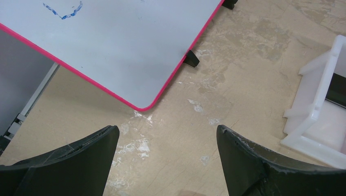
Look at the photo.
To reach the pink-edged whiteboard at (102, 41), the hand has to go left.
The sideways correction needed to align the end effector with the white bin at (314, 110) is 20 centimetres to the right.
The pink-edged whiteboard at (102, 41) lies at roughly 24 centimetres from the camera.
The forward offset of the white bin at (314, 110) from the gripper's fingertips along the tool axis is 7 centimetres.
